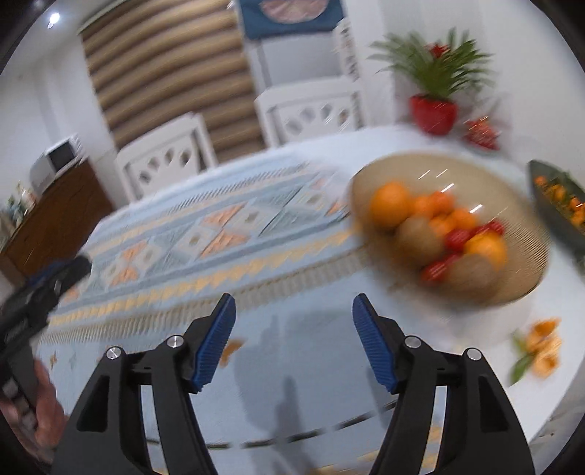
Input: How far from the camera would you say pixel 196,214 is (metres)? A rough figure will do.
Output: 0.39
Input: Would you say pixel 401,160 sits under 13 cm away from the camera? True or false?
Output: false
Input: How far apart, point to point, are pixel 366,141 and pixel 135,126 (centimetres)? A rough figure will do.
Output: 180
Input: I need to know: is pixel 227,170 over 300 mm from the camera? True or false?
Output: true
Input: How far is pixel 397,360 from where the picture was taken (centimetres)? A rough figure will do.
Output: 7
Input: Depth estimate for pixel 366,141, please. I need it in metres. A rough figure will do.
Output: 0.53
